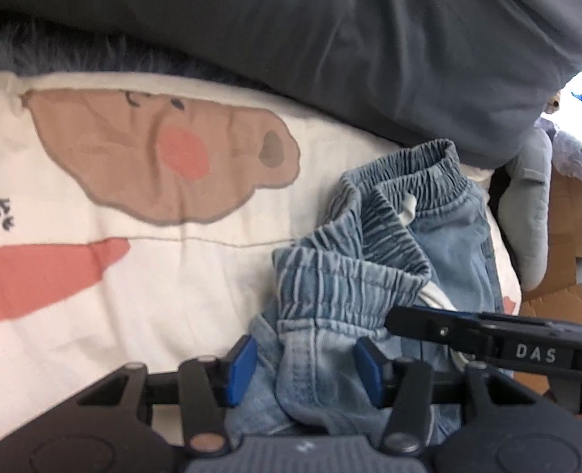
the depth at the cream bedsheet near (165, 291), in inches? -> Approx. 5.9 in
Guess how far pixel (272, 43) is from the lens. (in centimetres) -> Approx. 21.5 cm
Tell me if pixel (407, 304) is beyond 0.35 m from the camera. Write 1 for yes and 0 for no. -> 0
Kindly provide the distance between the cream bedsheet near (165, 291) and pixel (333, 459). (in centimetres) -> Approx. 12.1 cm
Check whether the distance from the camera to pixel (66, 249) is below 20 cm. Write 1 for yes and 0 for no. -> 1
